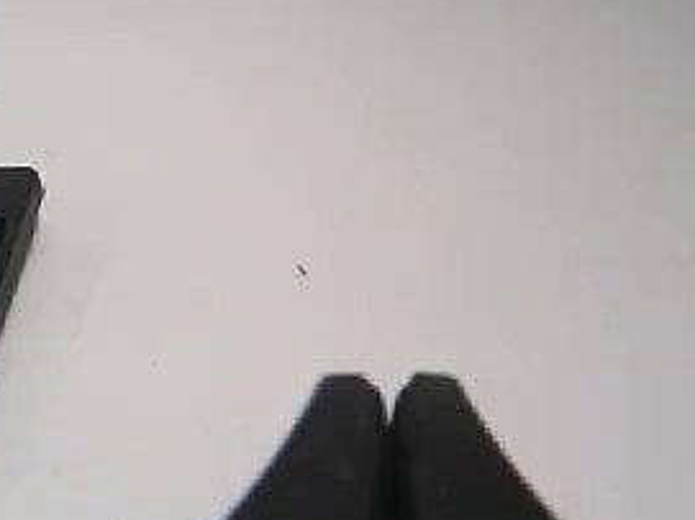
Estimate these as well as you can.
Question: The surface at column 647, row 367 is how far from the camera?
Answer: 397 mm

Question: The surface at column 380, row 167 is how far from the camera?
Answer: 495 mm

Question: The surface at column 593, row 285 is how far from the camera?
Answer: 431 mm

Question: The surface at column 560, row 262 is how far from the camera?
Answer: 442 mm

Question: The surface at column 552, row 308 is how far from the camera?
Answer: 421 mm

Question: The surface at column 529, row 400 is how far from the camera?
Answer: 386 mm

